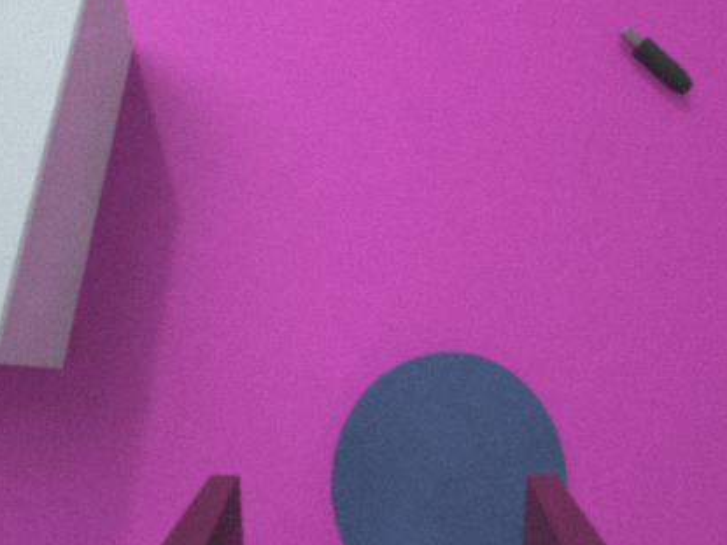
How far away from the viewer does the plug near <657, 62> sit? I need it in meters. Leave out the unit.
0.252
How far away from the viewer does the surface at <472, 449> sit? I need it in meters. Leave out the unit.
0.181
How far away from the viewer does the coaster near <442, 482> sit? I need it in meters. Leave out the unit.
0.176
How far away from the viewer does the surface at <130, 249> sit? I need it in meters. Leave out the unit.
0.174
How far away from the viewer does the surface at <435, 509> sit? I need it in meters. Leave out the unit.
0.173
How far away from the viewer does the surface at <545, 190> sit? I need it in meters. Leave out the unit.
0.224
